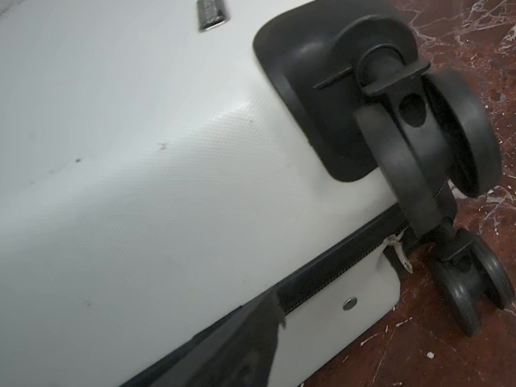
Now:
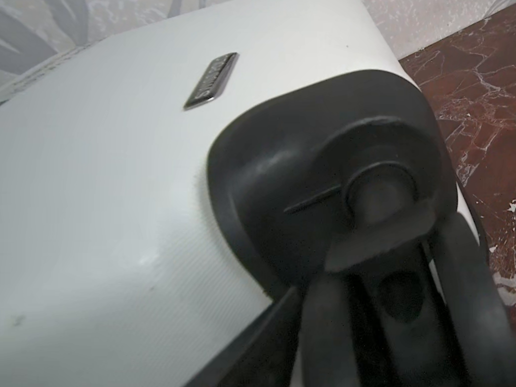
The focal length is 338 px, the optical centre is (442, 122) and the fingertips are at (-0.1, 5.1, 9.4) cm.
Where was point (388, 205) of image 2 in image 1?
[392, 66]
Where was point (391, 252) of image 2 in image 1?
[408, 78]
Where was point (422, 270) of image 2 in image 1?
[424, 94]
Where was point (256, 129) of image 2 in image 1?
[285, 29]
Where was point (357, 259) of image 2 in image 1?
[387, 84]
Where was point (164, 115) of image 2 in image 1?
[184, 36]
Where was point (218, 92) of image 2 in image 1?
[227, 16]
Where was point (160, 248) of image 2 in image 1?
[249, 97]
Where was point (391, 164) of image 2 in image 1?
[387, 45]
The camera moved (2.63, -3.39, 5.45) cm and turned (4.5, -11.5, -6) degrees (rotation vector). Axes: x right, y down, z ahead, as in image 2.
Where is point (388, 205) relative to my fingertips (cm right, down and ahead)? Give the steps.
Same point in image 1: (392, 66)
Lens distortion: small, but non-square pixels can throw off triangulation
Depth ≈ 10.0 cm
Right of the camera ≈ -1.6 cm
Down from the camera ≈ 2.3 cm
From the fingertips = (right, down, depth) − fingertips = (-1.6, 2.3, 10.0) − (-0.1, 5.1, 9.4) = (-1.5, -2.8, 0.6) cm
Is that point where the fingertips would close? no
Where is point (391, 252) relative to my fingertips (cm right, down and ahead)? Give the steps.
Same point in image 1: (408, 78)
Lens distortion: small, but non-square pixels can throw off triangulation
Depth ≈ 8.1 cm
Right of the camera ≈ -1.2 cm
Down from the camera ≈ 2.9 cm
From the fingertips = (right, down, depth) − fingertips = (-1.2, 2.9, 8.1) − (-0.1, 5.1, 9.4) = (-1.1, -2.2, -1.3) cm
Is that point where the fingertips would close? no
